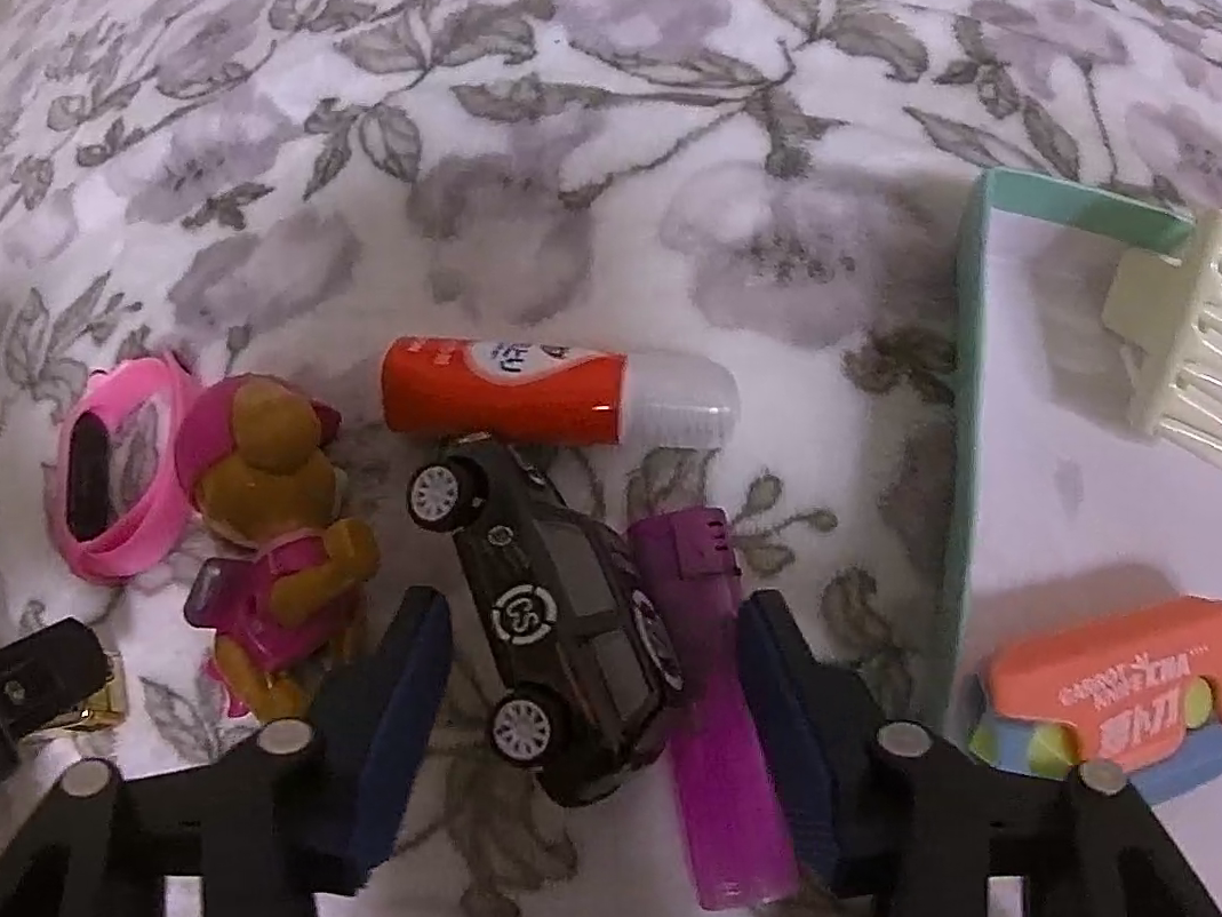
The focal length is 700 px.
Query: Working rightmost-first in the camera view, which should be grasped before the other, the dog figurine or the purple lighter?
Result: the purple lighter
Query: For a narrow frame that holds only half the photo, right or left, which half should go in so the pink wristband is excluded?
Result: right
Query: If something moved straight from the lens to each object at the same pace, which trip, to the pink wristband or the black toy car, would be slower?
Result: the pink wristband
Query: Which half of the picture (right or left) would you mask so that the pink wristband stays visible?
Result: right
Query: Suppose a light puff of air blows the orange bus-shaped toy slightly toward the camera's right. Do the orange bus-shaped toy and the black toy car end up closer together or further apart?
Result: further apart
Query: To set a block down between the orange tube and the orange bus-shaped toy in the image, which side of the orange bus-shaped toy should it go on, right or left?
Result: left
